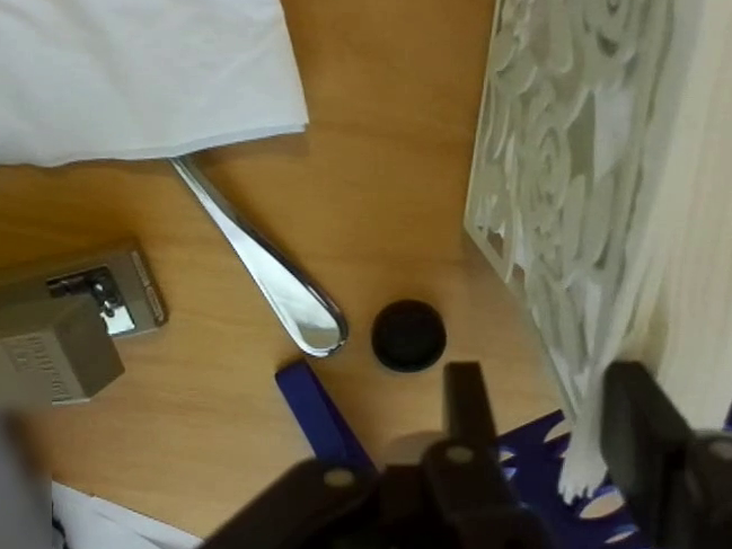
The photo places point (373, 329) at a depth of 34.3 cm.
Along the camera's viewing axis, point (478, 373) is 16.0 cm out.
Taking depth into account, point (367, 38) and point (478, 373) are 17.2 cm apart.
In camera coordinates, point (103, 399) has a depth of 35.7 cm.
